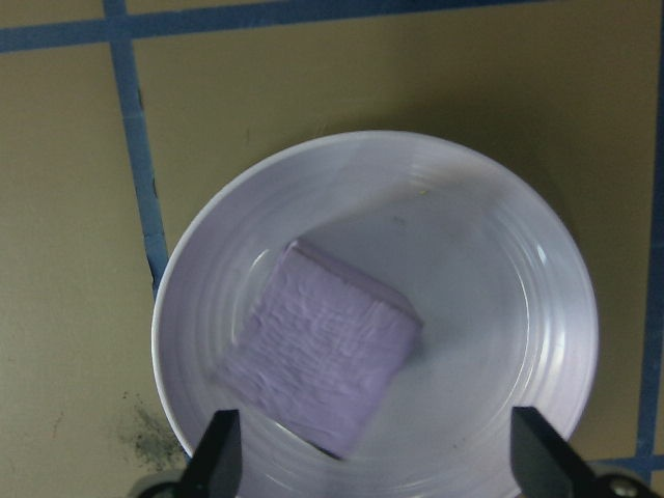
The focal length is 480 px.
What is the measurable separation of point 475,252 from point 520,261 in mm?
21

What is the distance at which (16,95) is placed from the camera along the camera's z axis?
21.5cm

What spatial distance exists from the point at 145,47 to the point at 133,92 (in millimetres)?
21

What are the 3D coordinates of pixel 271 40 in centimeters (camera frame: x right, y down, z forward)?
(-2.9, -9.0, 21.0)

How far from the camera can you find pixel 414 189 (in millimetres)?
218

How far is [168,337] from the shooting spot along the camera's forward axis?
219 millimetres

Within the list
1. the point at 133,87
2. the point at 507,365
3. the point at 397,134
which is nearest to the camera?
the point at 397,134

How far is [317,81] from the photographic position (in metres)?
0.214

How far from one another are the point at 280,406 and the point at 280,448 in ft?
0.075

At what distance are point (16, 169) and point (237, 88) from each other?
11.1 cm

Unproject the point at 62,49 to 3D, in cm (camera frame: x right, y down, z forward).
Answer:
(-12.1, -8.7, 21.1)

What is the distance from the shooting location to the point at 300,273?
0.754 feet

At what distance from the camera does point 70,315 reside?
0.783 ft

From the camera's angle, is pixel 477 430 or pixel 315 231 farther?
pixel 477 430

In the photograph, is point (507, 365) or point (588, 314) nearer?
point (588, 314)

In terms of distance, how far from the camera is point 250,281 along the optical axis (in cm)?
23.0

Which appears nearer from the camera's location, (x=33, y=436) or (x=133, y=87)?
(x=133, y=87)

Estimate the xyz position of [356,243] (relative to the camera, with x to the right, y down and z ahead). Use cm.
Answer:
(0.9, -0.1, 22.7)

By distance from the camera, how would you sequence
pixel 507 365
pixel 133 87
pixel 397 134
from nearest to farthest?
pixel 397 134
pixel 133 87
pixel 507 365

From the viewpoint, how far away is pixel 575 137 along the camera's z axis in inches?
8.65

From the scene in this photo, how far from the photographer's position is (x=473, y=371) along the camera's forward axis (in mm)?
244

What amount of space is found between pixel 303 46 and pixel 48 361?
0.659 ft

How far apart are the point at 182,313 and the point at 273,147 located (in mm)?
87
